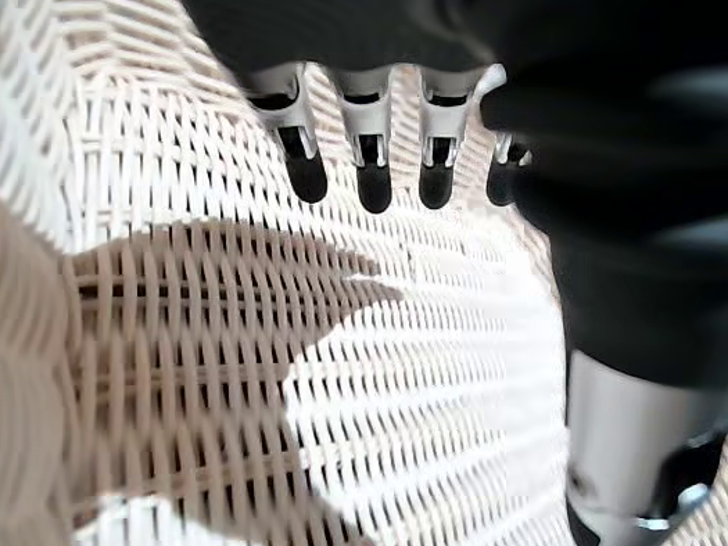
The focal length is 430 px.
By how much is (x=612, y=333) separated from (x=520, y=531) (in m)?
0.164

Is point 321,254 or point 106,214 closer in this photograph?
point 106,214

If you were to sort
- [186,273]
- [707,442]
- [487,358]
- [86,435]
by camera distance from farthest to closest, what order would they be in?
[487,358] > [186,273] > [86,435] > [707,442]

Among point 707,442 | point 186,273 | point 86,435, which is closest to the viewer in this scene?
point 707,442

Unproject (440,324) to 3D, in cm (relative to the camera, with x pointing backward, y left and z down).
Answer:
(-22.1, -3.9, 2.7)

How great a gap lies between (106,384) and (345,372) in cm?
7.9

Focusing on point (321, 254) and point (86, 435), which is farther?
point (321, 254)

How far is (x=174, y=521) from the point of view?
103 millimetres

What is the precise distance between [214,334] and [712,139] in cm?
12.9

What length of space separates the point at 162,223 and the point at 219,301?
0.104ft

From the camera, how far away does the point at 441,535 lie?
5.96 inches

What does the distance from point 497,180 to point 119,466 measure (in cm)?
14.7

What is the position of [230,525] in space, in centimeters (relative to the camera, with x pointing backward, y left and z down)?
(-11.0, 3.5, 6.7)

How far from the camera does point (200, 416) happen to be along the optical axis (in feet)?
0.397

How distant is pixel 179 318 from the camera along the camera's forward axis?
13.4cm

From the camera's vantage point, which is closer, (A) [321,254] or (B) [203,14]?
(B) [203,14]

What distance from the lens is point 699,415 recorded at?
5.8 centimetres

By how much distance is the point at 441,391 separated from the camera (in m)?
0.195

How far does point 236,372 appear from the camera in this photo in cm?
13.5

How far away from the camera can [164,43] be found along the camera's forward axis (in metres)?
0.173

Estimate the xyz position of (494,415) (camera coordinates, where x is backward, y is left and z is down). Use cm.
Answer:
(-21.1, -6.6, 7.2)

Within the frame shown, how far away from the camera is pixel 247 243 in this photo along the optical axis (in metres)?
0.169

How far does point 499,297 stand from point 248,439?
0.642ft
